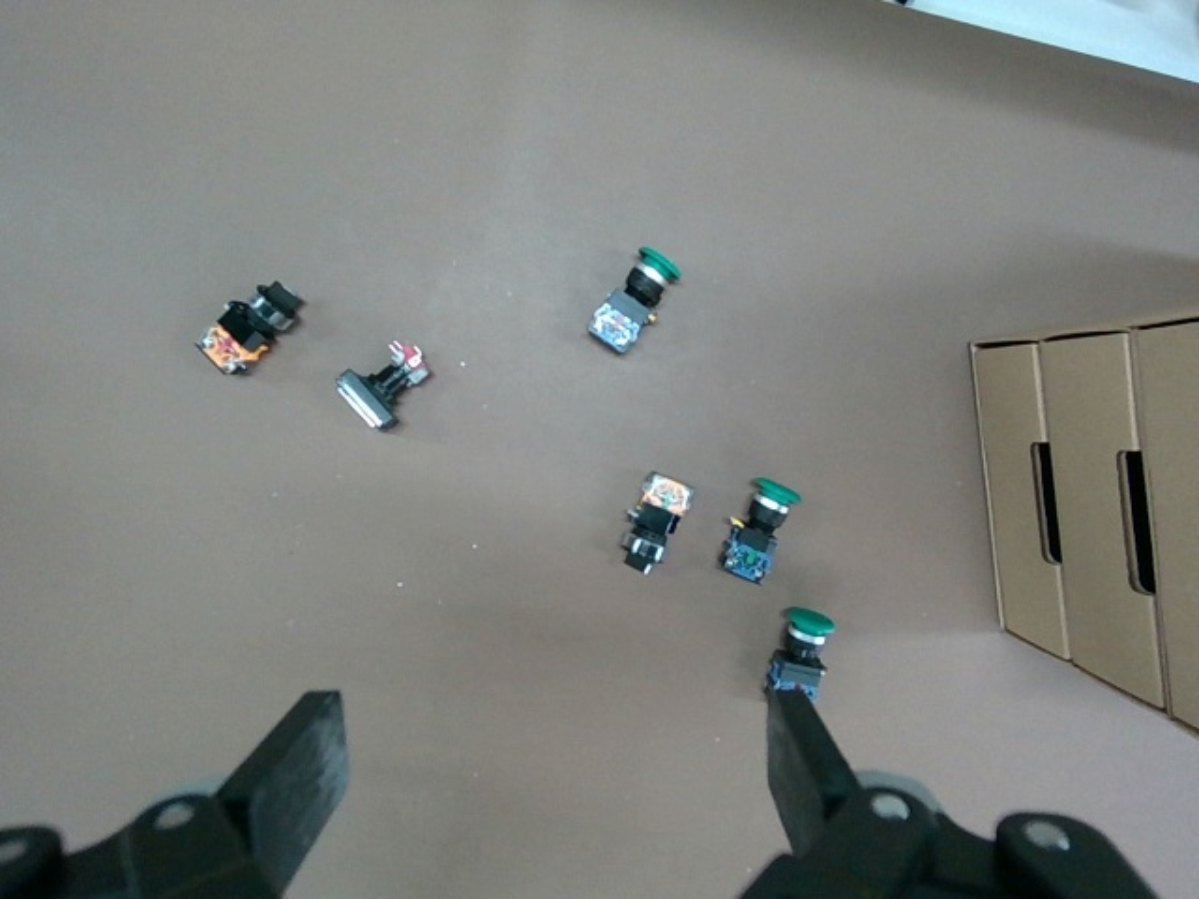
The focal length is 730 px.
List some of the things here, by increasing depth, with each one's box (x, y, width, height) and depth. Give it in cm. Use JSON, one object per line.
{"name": "beige box", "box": [970, 313, 229, 414], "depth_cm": 46.5}
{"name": "small toy robot", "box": [197, 281, 105, 94], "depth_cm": 53.9}
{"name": "small toy robot", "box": [337, 341, 94, 90], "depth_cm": 54.4}
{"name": "small toy robot", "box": [588, 247, 92, 107], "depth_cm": 55.2}
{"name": "small toy robot", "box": [622, 472, 71, 103], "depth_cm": 56.4}
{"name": "small toy robot", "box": [723, 478, 79, 106], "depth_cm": 56.8}
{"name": "small toy robot", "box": [764, 607, 72, 95], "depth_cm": 57.2}

